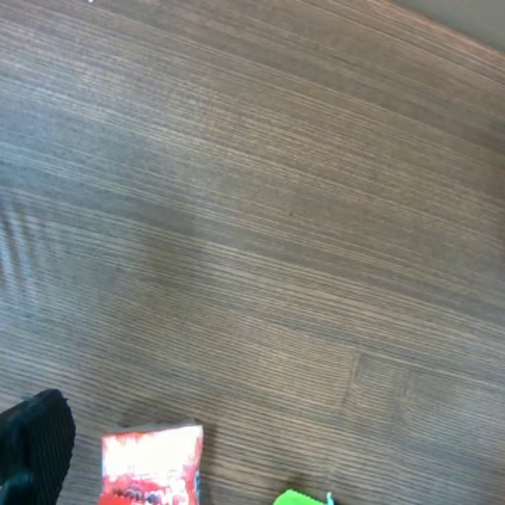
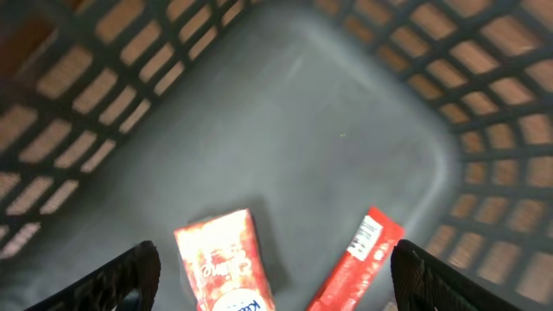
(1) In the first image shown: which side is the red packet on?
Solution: left
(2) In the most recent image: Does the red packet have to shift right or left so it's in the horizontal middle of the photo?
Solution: left
